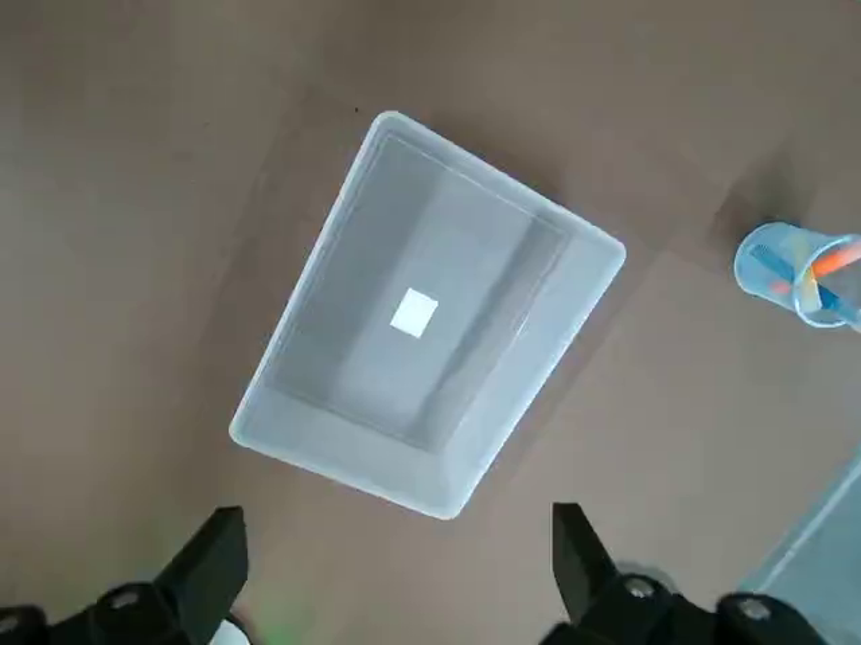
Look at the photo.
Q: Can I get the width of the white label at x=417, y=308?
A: 3.6 centimeters
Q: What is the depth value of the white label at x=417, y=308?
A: 55.5 centimeters
